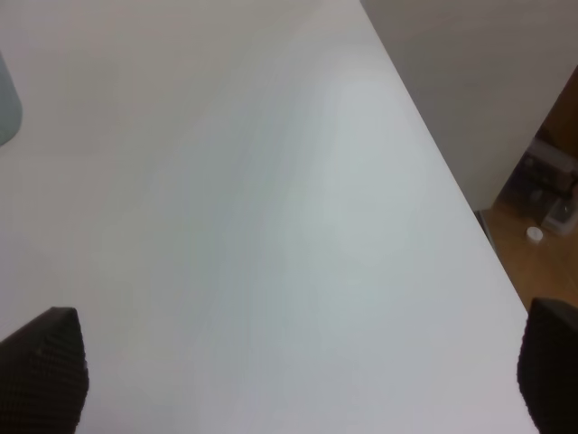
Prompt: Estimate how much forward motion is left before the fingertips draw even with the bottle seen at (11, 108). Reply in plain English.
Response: Counting only the direction the gripper points, the bottle seen at (11, 108) is ahead of the jaw tips by 35.9 cm.

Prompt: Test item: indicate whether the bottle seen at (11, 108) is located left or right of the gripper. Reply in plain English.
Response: Horizontally, the bottle seen at (11, 108) is offset from the gripper to the left.

